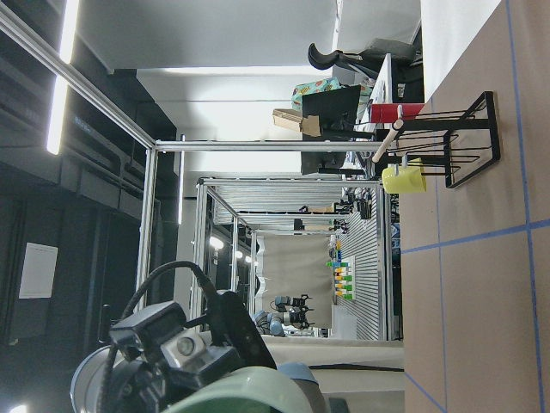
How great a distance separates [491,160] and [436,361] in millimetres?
580

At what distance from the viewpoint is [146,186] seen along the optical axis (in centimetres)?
145.1

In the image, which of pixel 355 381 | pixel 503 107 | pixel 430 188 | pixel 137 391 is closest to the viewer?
pixel 137 391

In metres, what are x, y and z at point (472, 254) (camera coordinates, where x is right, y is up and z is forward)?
(0.402, -0.100, 0.808)

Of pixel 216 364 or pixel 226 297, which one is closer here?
pixel 216 364

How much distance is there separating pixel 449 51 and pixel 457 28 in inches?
3.15

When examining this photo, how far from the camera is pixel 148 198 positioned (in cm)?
143.9

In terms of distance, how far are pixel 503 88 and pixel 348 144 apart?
77.7 centimetres

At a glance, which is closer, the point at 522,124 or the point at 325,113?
the point at 522,124

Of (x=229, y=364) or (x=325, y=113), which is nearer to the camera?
(x=229, y=364)

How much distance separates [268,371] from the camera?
220 millimetres

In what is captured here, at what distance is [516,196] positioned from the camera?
642 millimetres

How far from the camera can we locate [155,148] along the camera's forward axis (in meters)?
1.486

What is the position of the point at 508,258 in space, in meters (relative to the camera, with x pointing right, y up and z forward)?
(0.392, -0.090, 0.665)

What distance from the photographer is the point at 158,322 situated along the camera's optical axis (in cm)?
21.5

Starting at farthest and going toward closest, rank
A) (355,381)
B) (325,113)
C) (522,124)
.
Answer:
1. (325,113)
2. (355,381)
3. (522,124)

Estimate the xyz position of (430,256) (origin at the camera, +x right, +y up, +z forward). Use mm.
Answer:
(420, -139, 1069)

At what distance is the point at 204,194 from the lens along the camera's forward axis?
2184 mm

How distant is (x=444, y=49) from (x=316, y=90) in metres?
2.125

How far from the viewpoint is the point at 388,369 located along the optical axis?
6.165 feet

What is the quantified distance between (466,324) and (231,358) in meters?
0.780

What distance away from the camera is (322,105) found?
222.6cm

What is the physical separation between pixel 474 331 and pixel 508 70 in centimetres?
49.7
